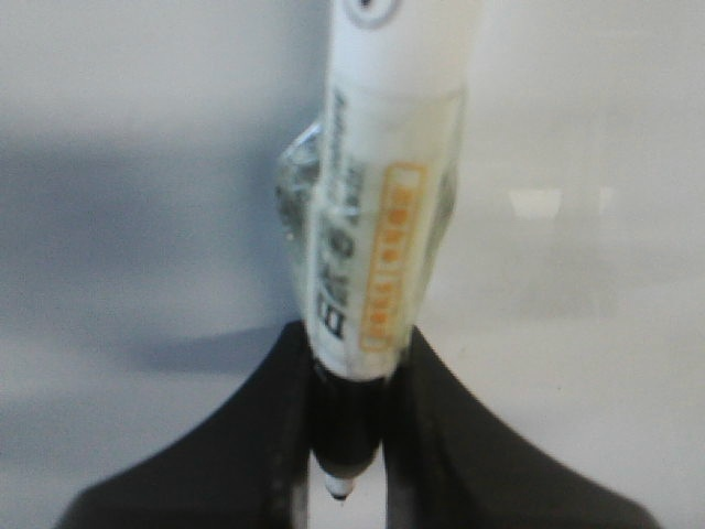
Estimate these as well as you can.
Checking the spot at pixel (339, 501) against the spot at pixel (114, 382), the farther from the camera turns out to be the spot at pixel (339, 501).
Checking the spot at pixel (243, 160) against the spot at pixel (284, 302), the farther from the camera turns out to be the spot at pixel (284, 302).
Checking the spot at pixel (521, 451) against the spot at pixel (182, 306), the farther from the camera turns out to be the spot at pixel (182, 306).
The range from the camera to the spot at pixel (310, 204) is 0.089 metres.
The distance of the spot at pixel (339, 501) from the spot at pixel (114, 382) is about 0.078 metres.
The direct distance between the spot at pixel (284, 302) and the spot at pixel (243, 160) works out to 0.037 metres.
